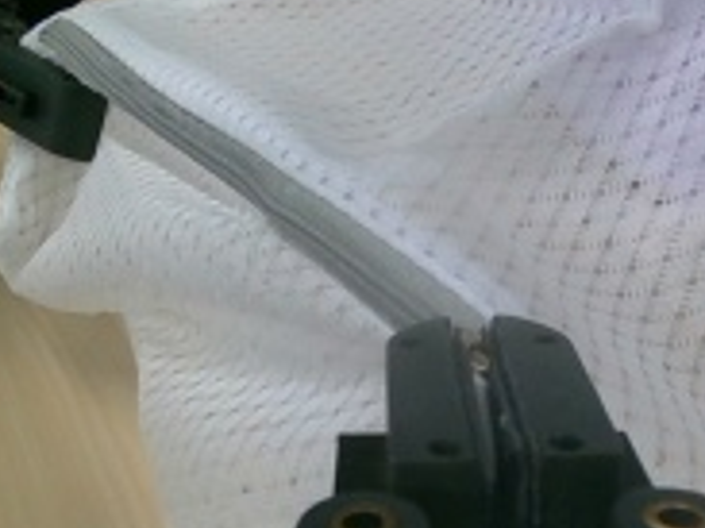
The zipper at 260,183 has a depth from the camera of 0.18 m.
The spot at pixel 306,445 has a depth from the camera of 0.18 m.
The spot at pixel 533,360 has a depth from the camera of 0.09 m.
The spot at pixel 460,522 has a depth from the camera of 0.07 m.
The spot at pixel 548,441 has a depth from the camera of 0.08 m.
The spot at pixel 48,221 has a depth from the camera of 0.24 m.
